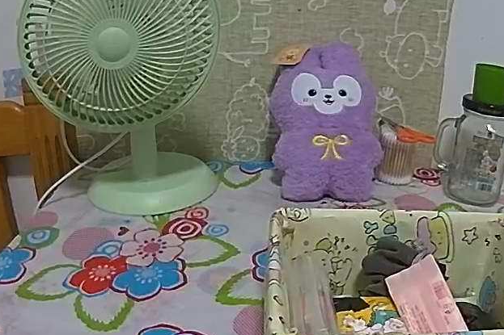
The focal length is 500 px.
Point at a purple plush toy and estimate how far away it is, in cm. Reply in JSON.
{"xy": [326, 126], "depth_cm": 61.1}
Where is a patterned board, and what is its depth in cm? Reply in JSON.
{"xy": [354, 17], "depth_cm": 66.5}
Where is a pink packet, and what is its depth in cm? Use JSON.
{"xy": [427, 303], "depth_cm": 33.5}
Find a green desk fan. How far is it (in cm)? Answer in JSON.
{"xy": [120, 65], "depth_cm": 44.8}
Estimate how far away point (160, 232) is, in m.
0.54
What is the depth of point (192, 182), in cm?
61.9
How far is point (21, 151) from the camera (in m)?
0.66
